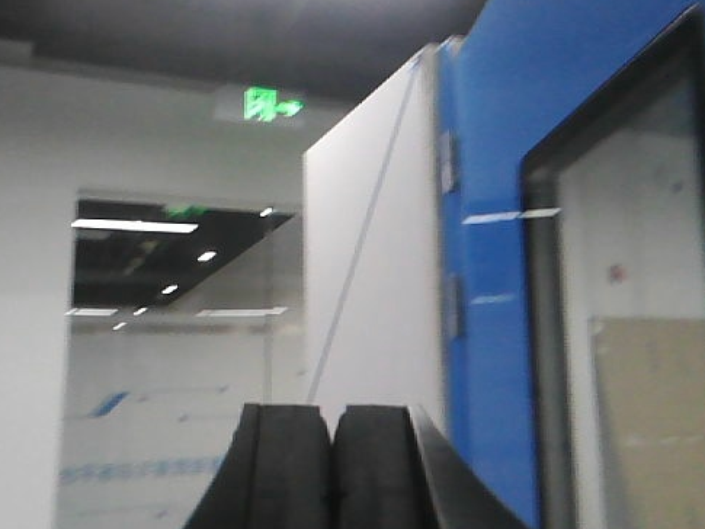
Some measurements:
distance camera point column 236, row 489 9.6 cm
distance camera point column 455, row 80 110.4 cm
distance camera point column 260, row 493 9.5 cm
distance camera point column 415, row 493 10.0 cm
